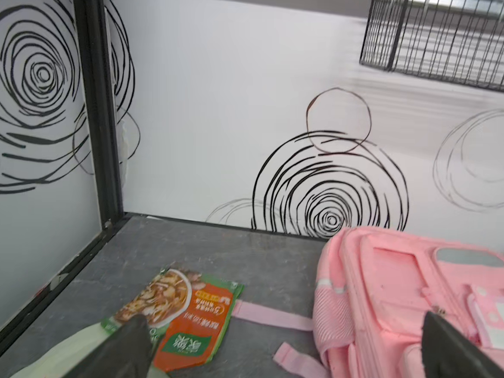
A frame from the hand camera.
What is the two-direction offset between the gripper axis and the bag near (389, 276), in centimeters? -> right 15 / down 23
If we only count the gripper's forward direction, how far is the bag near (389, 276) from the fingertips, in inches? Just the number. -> 9
